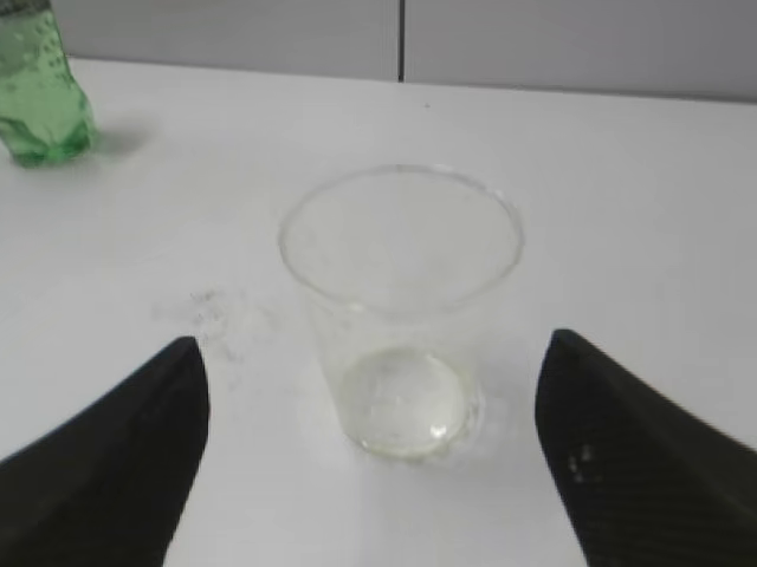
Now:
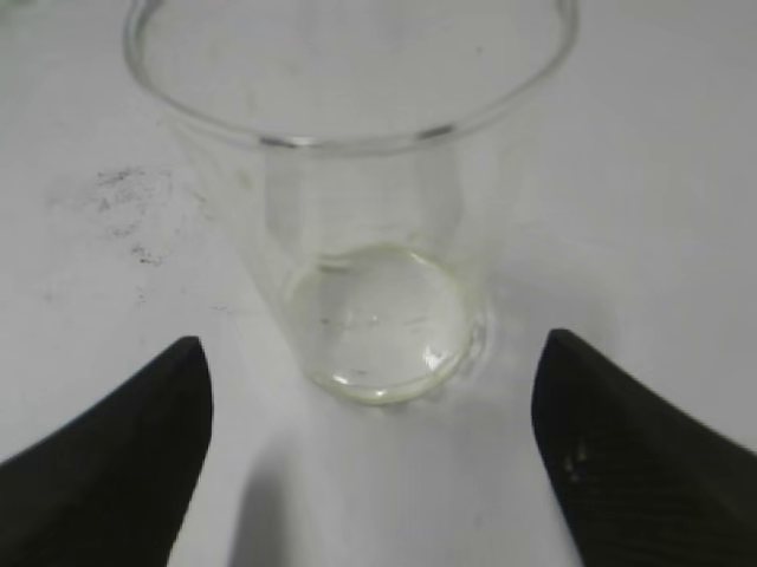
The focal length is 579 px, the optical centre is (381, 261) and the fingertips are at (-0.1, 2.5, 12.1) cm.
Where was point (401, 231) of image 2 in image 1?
[420, 341]
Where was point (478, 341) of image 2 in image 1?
[472, 416]
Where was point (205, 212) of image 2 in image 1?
[271, 322]
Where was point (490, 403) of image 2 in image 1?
[482, 458]
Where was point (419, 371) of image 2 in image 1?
[432, 436]
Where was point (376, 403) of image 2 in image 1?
[403, 457]
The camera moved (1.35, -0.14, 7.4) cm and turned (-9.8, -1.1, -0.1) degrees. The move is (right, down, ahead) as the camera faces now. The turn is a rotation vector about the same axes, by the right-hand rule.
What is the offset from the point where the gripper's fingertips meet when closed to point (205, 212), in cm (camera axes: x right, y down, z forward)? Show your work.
Same point in image 1: (271, 322)
Lens distortion: small
With the camera's turn undone = (271, 322) rotated by (9.8, 1.1, 0.1) degrees = (283, 222)
Parallax in x = 283 − 205 = 78 px
Pixels from centre = 283 − 381 = -98 px
Depth = (focal length × move right − pixels from centre × move ahead) ÷ parallax = (579 × 1.35 − (-98) × 7.4) ÷ 78 = (781.65 − (-725.2)) ÷ 78 = 1506.85 ÷ 78 = 19.3 cm
Right of the camera = (x − centre x) × depth ÷ focal length = (205 − 381) × 19.3 ÷ 579 = -5.9 cm
Down from the camera = (y − centre y) × depth ÷ focal length = (212 − 261) × 19.3 ÷ 579 = -1.6 cm
From the fingertips = (right, down, depth) − fingertips = (-5.9, -1.6, 19.3) − (-0.1, 2.5, 12.1) = (-5.8, -4.1, 7.2) cm
Between the fingers? no
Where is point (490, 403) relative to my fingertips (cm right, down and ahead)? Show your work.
Same point in image 1: (482, 458)
Lens distortion: small
With the camera's turn undone = (482, 458) rotated by (9.8, 1.1, 0.1) degrees = (489, 353)
Parallax in y = 353 − 403 = -50 px
Pixels from centre = 353 − 261 = 92 px
Depth = (focal length × move down − pixels from centre × move ahead) ÷ parallax = (579 × (-0.14) − 92 × 7.4) ÷ (-50) = (-81.06 − 680.8) ÷ (-50) = -761.86 ÷ (-50) = 15.2 cm
Right of the camera = (x − centre x) × depth ÷ focal length = (490 − 381) × 15.2 ÷ 579 = 2.9 cm
Down from the camera = (y − centre y) × depth ÷ focal length = (403 − 261) × 15.2 ÷ 579 = 3.7 cm
From the fingertips = (right, down, depth) − fingertips = (2.9, 3.7, 15.2) − (-0.1, 2.5, 12.1) = (3.0, 1.2, 3.1) cm
Between the fingers? no
